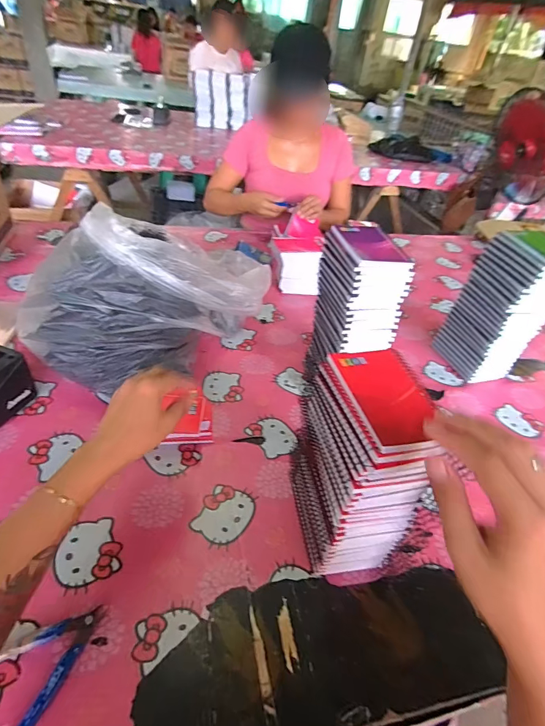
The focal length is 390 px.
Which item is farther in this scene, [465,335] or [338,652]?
[465,335]

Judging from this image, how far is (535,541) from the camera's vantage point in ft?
0.753

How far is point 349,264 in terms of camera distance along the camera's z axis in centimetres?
55.9

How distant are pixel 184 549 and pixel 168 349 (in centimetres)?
34.0

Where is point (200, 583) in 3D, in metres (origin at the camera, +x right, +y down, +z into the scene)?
(-0.086, 0.262, 0.470)

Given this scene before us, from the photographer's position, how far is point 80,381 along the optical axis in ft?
2.098

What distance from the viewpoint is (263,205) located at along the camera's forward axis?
1.225 metres

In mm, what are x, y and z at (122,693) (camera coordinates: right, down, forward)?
(-147, 325, 387)

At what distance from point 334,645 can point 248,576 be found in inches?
4.69

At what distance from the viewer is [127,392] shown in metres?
0.432

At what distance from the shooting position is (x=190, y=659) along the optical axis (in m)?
0.413

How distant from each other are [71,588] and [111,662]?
0.306ft

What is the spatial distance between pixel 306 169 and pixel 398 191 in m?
1.468

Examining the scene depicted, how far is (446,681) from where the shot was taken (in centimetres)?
41.9

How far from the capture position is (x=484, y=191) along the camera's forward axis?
2.282m

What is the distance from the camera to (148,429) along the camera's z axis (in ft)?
1.377

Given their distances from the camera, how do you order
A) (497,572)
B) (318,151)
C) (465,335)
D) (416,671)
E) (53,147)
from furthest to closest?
(53,147) → (318,151) → (465,335) → (416,671) → (497,572)

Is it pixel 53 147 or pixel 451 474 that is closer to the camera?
pixel 451 474

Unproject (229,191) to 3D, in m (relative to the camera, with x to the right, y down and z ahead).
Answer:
(-0.143, -0.579, 1.328)

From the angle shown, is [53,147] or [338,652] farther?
[53,147]

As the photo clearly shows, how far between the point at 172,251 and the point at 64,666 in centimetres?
54.4

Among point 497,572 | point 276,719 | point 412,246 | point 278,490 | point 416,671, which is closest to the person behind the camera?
point 497,572

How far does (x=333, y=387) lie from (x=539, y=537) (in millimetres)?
213
